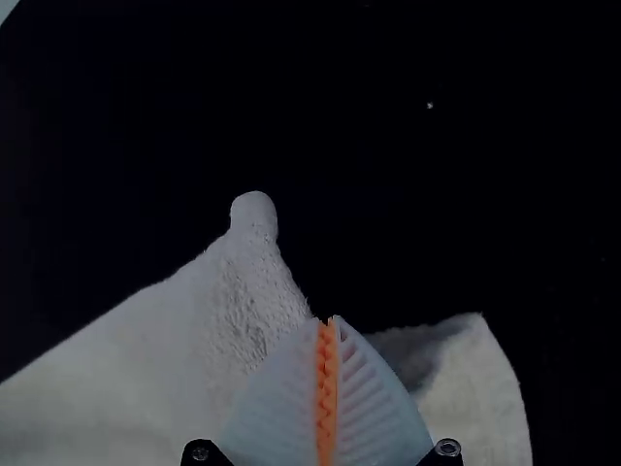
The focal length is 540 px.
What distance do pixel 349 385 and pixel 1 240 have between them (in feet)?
1.42

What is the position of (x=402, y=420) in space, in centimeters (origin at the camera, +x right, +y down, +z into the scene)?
(1.8, 3.9, 11.1)

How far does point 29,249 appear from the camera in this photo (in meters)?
0.39

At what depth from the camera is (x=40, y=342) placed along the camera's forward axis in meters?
0.38

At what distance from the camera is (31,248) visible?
1.284ft

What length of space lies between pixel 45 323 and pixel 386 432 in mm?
356

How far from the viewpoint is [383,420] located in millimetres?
111

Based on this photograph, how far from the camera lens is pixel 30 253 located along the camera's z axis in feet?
1.29

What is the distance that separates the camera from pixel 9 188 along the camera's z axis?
1.361 ft

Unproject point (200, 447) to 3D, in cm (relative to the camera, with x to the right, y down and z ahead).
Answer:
(-2.5, 4.4, 10.6)

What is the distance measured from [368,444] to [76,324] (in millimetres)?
306

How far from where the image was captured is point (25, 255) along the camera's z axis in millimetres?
397

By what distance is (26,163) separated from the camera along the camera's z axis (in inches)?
15.84

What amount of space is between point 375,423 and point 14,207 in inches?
16.60

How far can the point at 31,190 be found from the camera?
1.298ft

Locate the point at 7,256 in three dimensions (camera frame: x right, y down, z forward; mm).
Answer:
(-287, 13, 417)
